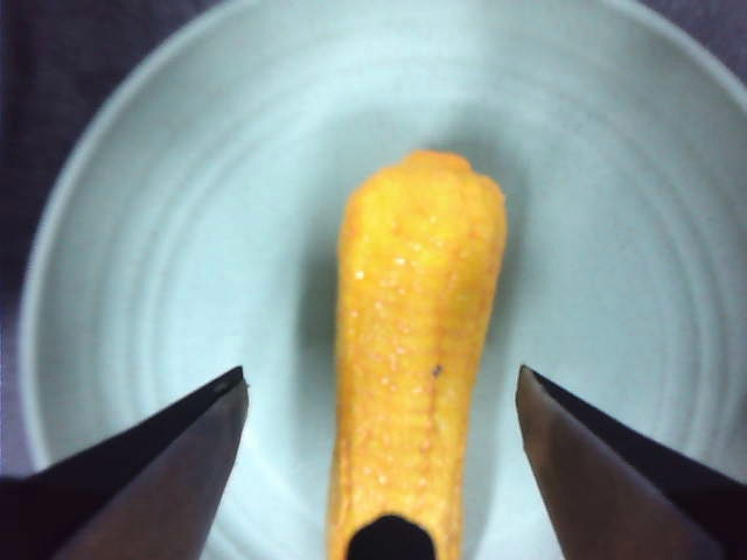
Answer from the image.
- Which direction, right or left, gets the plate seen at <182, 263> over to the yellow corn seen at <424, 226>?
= right
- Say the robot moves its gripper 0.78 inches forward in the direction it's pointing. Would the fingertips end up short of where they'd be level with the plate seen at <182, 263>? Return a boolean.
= true
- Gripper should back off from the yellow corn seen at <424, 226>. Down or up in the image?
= down
